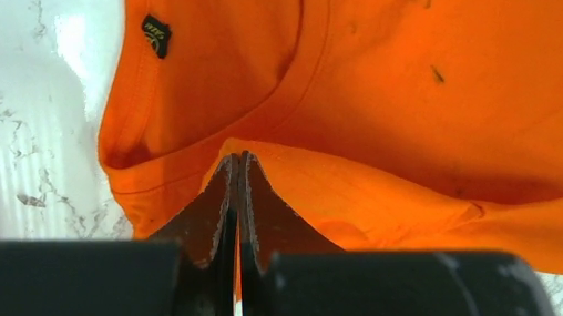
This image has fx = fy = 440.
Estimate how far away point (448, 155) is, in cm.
28.9
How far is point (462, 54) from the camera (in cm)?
26.9
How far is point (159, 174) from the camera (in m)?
0.24
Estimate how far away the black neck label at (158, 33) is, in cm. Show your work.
Physical size ≈ 1.9 cm
Edge pixels: (147, 15), (167, 48)
Size in the image = √((167 - 147)² + (48 - 15)²) = 39 px
Depth = focal length · physical size / size in the image = 440 · 1.9 / 39 = 21.4 cm
